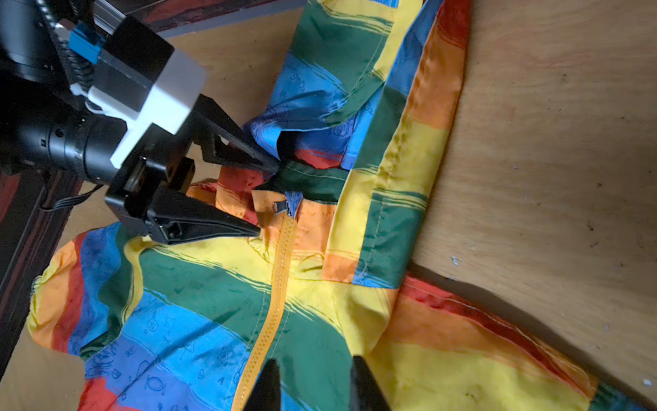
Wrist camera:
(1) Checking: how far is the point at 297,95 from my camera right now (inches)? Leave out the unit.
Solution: 11.1
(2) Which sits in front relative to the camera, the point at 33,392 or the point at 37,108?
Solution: point at 37,108
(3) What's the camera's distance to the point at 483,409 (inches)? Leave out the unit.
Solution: 6.2
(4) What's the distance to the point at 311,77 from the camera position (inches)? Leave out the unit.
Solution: 11.1
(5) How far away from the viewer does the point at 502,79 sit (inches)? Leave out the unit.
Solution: 8.6
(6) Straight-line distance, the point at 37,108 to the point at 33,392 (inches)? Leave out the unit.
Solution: 20.0
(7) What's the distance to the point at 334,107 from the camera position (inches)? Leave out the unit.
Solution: 10.1
